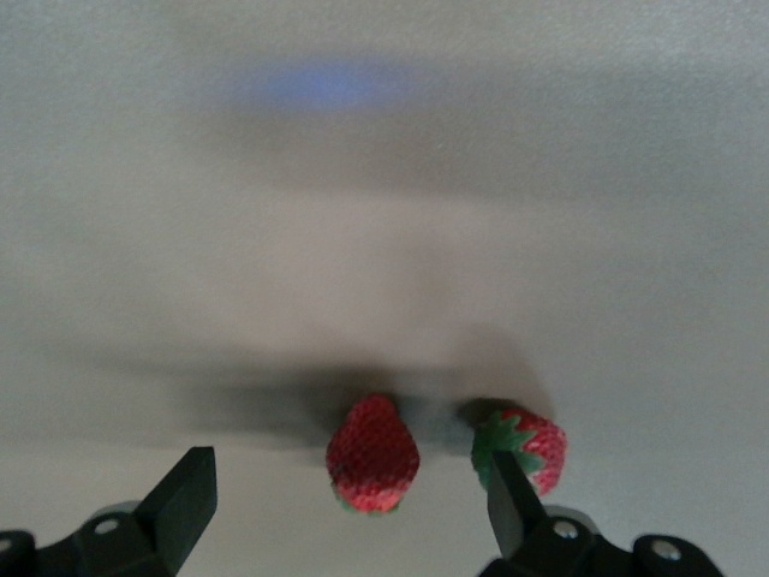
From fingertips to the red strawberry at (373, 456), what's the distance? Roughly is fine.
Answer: The fingertips are 2 centimetres from the red strawberry at (373, 456).
